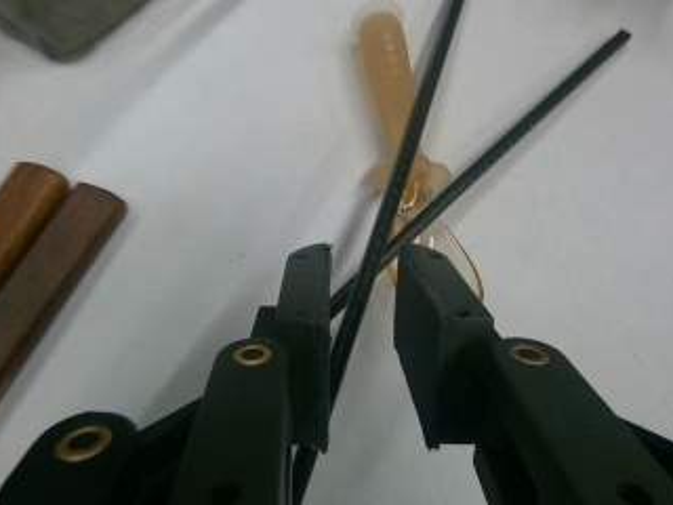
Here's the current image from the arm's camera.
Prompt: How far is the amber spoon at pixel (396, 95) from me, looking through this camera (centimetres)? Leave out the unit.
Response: 16.6

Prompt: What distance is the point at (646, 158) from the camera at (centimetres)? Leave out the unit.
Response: 18.4

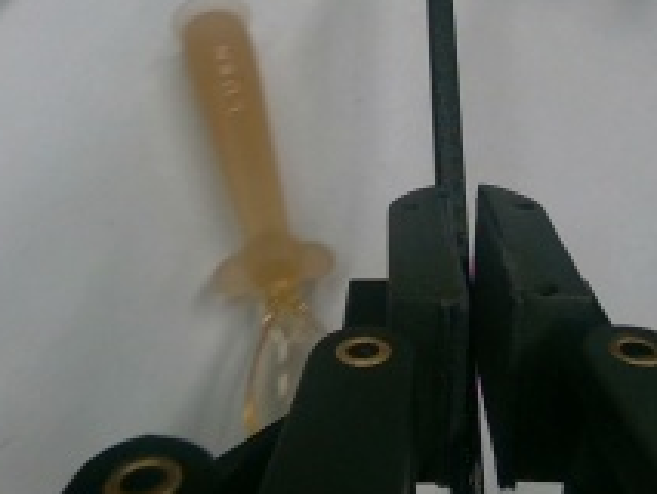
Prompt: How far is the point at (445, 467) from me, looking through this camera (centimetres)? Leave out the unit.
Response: 8.1

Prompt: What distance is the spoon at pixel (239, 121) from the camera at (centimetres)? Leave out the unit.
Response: 16.6

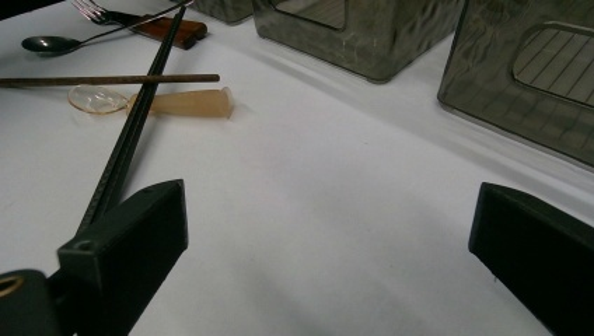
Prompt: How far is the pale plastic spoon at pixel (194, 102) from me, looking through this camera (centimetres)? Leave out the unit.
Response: 21.6

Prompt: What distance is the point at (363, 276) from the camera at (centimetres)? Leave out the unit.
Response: 13.4

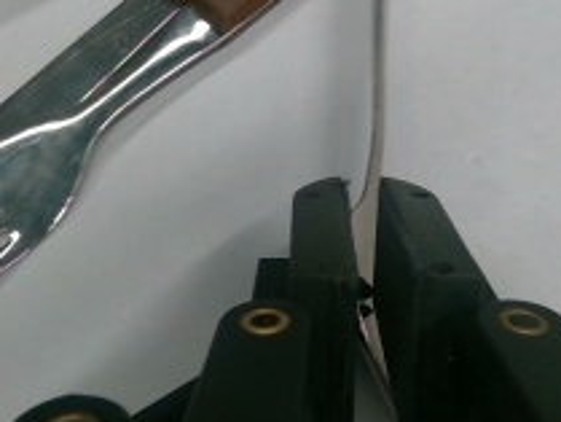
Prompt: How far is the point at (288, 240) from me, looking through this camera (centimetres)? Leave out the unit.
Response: 12.7

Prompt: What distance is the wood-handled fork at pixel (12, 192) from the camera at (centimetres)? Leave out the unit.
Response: 13.0

